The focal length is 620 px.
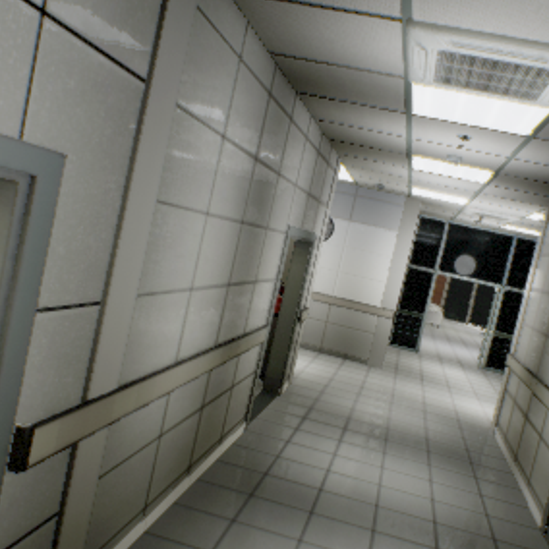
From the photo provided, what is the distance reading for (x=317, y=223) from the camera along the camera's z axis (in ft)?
26.7

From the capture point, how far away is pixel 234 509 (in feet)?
15.2

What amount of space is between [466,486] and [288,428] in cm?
198

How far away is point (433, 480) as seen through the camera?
6.13 m

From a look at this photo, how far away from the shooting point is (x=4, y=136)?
1943 millimetres

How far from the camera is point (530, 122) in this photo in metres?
4.47

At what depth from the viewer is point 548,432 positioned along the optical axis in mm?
5971

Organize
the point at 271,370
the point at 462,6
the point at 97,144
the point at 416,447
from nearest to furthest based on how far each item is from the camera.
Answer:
the point at 97,144
the point at 462,6
the point at 416,447
the point at 271,370

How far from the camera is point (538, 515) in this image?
557 cm

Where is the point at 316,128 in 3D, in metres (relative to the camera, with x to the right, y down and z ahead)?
(0.46, -1.55, 6.60)

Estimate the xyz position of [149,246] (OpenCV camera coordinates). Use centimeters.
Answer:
(-62, -14, 321)

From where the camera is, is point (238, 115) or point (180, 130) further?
point (238, 115)

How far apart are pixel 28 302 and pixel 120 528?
2.04 metres

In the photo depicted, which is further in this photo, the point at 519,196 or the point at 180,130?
the point at 519,196

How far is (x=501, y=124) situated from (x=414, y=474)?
11.6ft

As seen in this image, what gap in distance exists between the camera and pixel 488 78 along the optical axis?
140 inches

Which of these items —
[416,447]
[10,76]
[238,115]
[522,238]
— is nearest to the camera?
[10,76]

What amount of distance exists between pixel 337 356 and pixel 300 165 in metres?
6.30

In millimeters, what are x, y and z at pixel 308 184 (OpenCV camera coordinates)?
(400, -995, 6896)

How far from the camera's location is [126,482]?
11.9 feet

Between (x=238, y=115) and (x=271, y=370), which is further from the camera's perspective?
(x=271, y=370)

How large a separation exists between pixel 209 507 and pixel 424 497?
2160 mm

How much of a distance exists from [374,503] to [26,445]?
11.8ft
